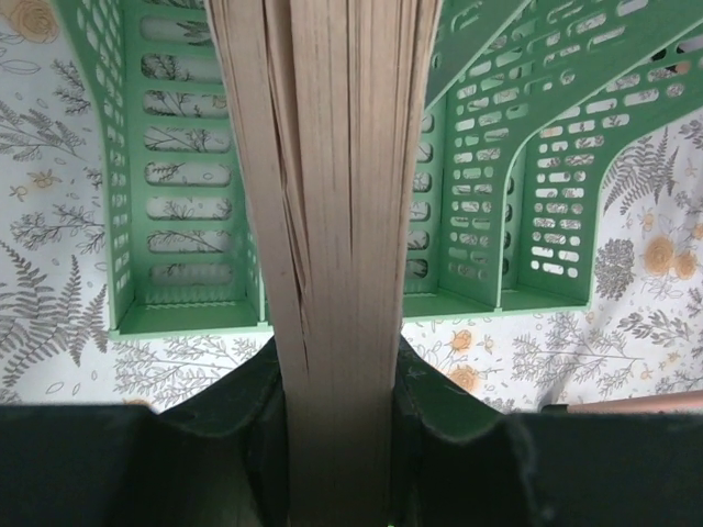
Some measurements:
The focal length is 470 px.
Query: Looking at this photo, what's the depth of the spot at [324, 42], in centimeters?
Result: around 6.8 centimeters
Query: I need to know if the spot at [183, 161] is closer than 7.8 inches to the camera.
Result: no
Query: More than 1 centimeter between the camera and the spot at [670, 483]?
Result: yes
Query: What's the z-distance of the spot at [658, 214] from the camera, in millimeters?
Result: around 478 millimeters
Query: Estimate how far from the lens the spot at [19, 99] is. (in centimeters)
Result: around 29.7 centimeters
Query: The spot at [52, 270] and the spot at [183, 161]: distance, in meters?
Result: around 0.115 meters
